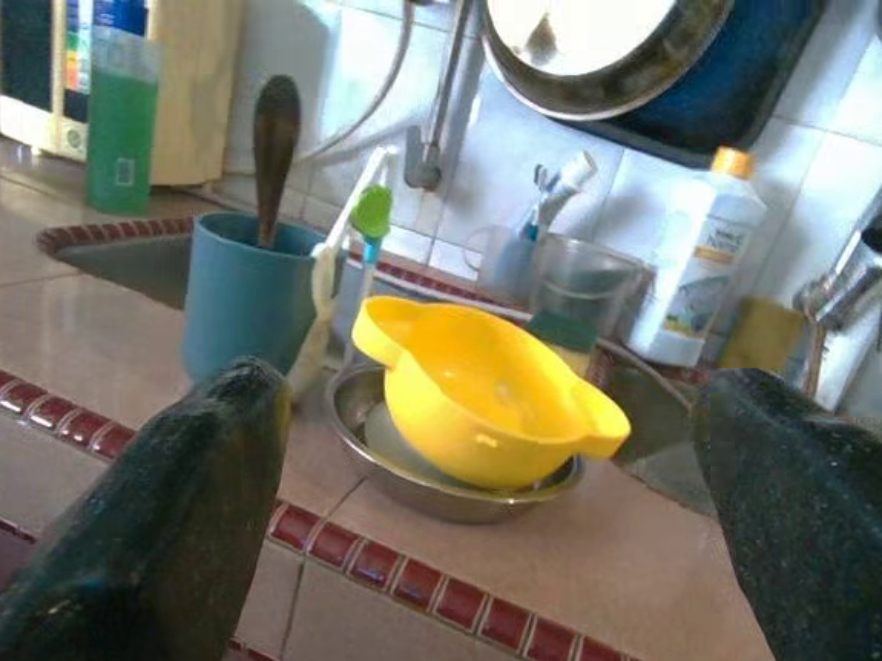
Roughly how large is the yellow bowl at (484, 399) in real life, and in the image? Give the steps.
Physical span ≈ 12.4 cm
Edge pixels: (365, 300), (560, 463)
Apparent span = √((560 − 365)² + (463 − 300)²) = 254 px
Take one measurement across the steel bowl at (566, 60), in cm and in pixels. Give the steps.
Physical span ≈ 22.2 cm
Edge pixels: (490, 60), (695, 60)
Apparent span = 695 − 490 = 205 px
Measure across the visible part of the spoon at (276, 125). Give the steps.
Physical span ≈ 6.2 cm
Edge pixels: (276, 75), (276, 215)
Apparent span = 215 − 75 = 140 px
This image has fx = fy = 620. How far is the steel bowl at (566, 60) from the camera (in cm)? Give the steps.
Distance from the camera = focal length × physical span ÷ apparent span = 620 × 22.2 ÷ 205 = 67.1 cm
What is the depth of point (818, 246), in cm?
68.6
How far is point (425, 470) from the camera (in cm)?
29.5
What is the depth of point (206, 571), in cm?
6.6
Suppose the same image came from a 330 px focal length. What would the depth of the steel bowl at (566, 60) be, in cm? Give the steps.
Distance from the camera = focal length × physical span ÷ apparent span = 330 × 22.2 ÷ 205 = 35.7 cm
